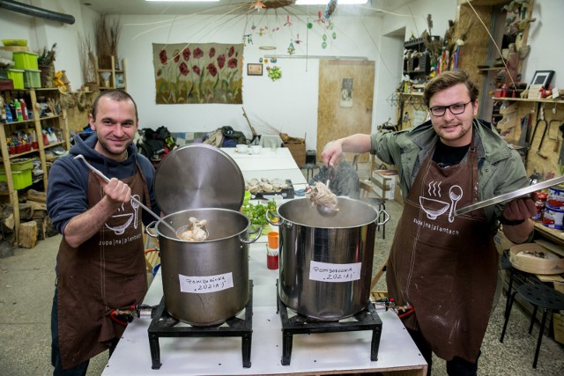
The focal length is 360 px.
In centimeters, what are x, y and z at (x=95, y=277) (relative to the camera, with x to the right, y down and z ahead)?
(-81, 39, 159)

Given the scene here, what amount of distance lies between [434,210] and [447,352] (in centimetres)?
64

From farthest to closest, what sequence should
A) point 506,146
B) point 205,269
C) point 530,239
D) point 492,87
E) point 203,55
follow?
point 203,55
point 492,87
point 530,239
point 506,146
point 205,269

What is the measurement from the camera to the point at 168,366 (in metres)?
1.25

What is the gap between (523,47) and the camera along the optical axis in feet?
11.5

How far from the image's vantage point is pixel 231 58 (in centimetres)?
780

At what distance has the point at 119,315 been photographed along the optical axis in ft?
4.88

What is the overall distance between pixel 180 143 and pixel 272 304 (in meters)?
6.87

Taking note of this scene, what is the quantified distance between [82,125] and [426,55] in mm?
5861

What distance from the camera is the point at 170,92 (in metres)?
7.90

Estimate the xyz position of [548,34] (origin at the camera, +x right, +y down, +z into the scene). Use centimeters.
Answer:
(236, -136, 322)

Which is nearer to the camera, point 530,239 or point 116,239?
point 116,239

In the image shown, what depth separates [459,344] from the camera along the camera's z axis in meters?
1.62

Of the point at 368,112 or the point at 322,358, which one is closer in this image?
the point at 322,358

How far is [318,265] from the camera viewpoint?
45.5 inches

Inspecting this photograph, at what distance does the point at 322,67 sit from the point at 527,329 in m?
6.45

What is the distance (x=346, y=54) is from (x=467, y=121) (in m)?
6.99

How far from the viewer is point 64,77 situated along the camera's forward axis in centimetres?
561

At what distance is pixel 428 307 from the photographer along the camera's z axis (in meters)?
1.63

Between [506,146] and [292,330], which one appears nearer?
[292,330]

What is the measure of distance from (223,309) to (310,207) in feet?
1.84

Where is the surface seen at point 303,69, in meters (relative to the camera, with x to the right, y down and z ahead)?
(0.48, -2.64, 8.06)

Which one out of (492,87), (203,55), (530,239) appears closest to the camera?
(530,239)
